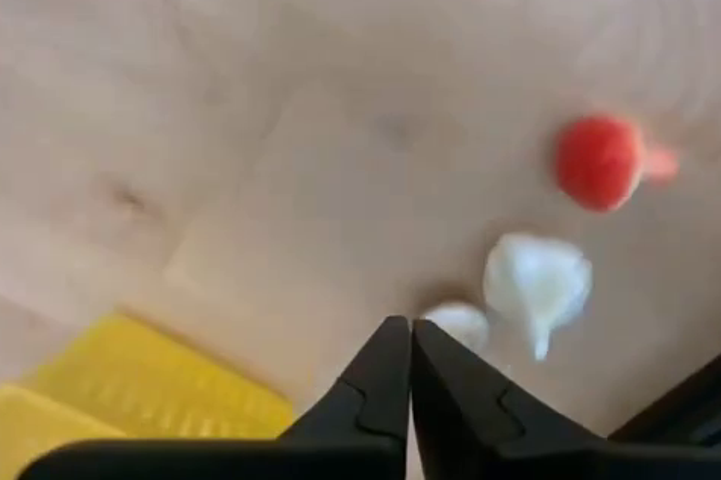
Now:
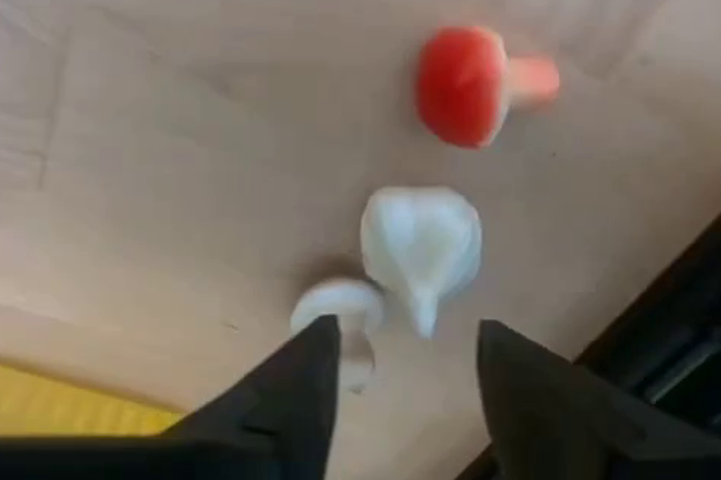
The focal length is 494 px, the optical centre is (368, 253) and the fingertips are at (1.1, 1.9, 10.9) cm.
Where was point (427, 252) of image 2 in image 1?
[548, 293]
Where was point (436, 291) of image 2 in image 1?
[550, 323]
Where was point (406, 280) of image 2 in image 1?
[527, 313]
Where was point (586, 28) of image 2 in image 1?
[703, 124]
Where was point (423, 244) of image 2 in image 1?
[546, 282]
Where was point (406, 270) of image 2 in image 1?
[529, 305]
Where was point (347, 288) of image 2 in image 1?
[466, 310]
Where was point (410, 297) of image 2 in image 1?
[528, 326]
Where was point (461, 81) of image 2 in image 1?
[601, 162]
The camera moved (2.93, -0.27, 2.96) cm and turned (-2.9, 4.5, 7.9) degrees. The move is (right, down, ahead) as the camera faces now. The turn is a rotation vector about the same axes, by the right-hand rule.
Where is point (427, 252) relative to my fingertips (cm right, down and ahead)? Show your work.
In image 1: (548, 293)
Lens distortion: small
With the camera's turn undone = (548, 293) rotated by (2.9, -4.5, -7.9) degrees = (507, 245)
Shift in x = 507 - 427 = 80 px
Pixels from centre = 507 - 368 = 139 px
Depth = (focal length · move right - pixels from centre · move ahead) / shift = (494 · 2.93 - 139 · 2.96) / 80 = (1447.42 - 411.44) / 80 = 1035.98 / 80 = 12.9 cm
Right of the camera = (x - centre x) · depth / focal length = (427 - 368) · 12.9 / 494 = 1.5 cm
Down from the camera = (y - centre y) · depth / focal length = (252 - 253) · 12.9 / 494 = 0.0 cm
From the fingertips = (right, down, depth) - fingertips = (1.5, 0.0, 12.9) - (1.1, 1.9, 10.9) = (0.4, -1.9, 2.0) cm
Is that point where the fingertips would close? no
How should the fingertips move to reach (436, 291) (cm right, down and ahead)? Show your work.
In image 1: (550, 323)
Lens distortion: small
With the camera's turn undone = (550, 323) rotated by (2.9, -4.5, -7.9) degrees = (512, 274)
Shift in x = 512 - 436 = 76 px
Pixels from centre = 512 - 368 = 144 px
Depth = (focal length · move right - pixels from centre · move ahead) / shift = (494 · 2.93 - 144 · 2.96) / 76 = (1447.42 - 426.24) / 76 = 1021.18 / 76 = 13.4 cm
Right of the camera = (x - centre x) · depth / focal length = (436 - 368) · 13.4 / 494 = 1.8 cm
Down from the camera = (y - centre y) · depth / focal length = (291 - 253) · 13.4 / 494 = 1.0 cm
From the fingertips = (right, down, depth) - fingertips = (1.8, 1.0, 13.4) - (1.1, 1.9, 10.9) = (0.7, -0.9, 2.5) cm
Is that point where the fingertips would close? no
